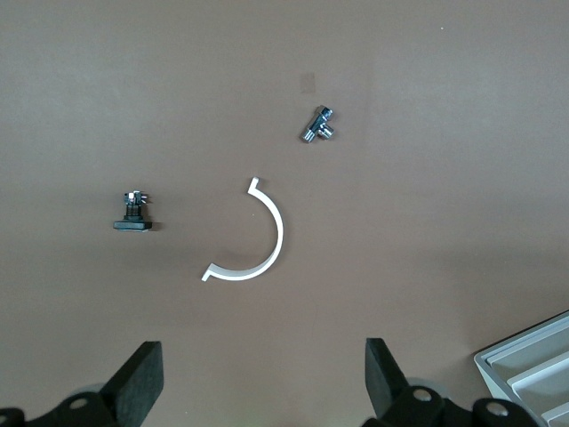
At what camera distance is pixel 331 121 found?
21.34 inches

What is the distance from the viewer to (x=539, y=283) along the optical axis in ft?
1.972

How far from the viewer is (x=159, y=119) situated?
54.2 cm

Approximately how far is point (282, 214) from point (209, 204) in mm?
122

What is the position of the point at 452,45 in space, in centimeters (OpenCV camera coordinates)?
(25.1, -25.9, 51.7)

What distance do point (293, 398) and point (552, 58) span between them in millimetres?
718

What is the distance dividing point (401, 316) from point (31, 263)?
2.157 feet

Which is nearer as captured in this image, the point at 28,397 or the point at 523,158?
the point at 523,158

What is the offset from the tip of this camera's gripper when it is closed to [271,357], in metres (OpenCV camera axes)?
(-0.019, 0.195, 0.470)

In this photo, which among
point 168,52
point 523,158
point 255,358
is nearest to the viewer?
point 168,52

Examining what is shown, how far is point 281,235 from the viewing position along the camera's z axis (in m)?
0.571

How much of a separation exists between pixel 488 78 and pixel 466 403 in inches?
23.05

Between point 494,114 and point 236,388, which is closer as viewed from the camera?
point 494,114

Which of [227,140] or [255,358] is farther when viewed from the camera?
[255,358]

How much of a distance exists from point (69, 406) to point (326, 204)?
49.4 cm

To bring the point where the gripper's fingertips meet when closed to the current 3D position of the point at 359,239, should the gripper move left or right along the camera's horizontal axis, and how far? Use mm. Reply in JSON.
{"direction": "right", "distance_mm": 133}

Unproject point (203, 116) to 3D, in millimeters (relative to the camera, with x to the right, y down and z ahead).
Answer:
(-132, -158, 540)

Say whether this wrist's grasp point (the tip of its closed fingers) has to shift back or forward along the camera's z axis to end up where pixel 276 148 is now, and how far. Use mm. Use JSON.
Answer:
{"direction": "forward", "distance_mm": 387}

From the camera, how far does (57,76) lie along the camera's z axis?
0.527m

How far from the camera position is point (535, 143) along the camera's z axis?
1.799 ft

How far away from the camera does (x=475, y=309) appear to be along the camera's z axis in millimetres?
612

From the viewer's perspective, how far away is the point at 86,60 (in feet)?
1.713

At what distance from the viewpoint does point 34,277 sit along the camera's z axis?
0.600m

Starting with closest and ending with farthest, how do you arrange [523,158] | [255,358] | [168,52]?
[168,52] < [523,158] < [255,358]

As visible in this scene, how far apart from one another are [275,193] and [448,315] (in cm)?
38.0

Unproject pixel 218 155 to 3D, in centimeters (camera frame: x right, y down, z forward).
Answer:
(-11.1, -10.0, 55.3)

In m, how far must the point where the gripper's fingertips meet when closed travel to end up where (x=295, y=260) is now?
0.429
